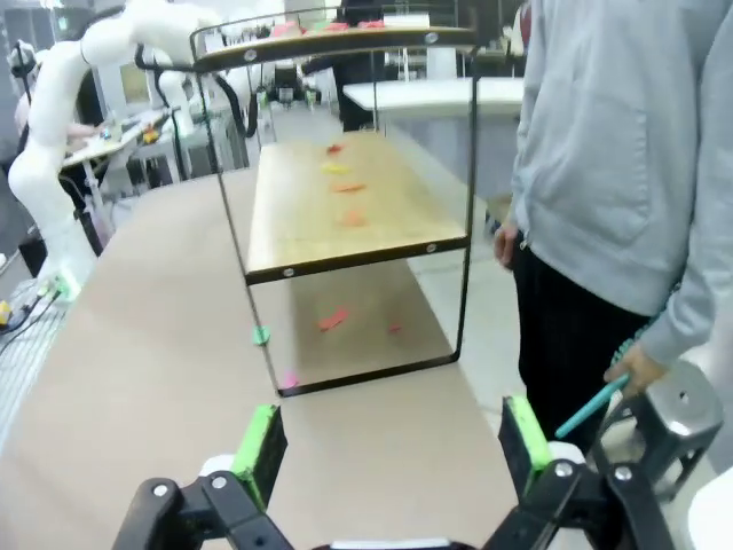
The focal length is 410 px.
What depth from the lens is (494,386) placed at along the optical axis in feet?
4.91

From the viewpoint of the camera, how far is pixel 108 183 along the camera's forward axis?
2284mm

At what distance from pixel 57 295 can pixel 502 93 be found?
6.681 feet

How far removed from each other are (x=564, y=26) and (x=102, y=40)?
0.89 m

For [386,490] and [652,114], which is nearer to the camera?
[386,490]

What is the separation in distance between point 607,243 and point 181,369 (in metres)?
0.58

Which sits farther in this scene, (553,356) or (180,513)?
(553,356)

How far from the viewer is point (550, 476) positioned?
88 mm

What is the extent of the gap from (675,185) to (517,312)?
1507 millimetres

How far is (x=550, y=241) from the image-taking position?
57.6 centimetres

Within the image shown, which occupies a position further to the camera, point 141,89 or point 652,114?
point 141,89

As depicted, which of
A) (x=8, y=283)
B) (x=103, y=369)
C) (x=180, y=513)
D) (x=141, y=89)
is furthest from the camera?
(x=141, y=89)

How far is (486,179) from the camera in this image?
2.89 metres

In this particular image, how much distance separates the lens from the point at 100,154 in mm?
2010

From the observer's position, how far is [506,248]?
31.91 inches

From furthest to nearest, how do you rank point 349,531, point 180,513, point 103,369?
1. point 103,369
2. point 349,531
3. point 180,513

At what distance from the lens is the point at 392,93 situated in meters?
1.95

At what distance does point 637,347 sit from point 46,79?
1.24 meters

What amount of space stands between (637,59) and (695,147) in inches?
4.85

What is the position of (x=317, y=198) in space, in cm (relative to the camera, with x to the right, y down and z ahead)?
(-5.4, -9.8, 46.8)

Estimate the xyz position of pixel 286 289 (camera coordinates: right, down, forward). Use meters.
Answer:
(-0.115, 0.008, 0.606)

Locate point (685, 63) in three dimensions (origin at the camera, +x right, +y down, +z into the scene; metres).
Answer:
(0.356, -0.244, 0.309)

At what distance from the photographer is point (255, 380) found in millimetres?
462
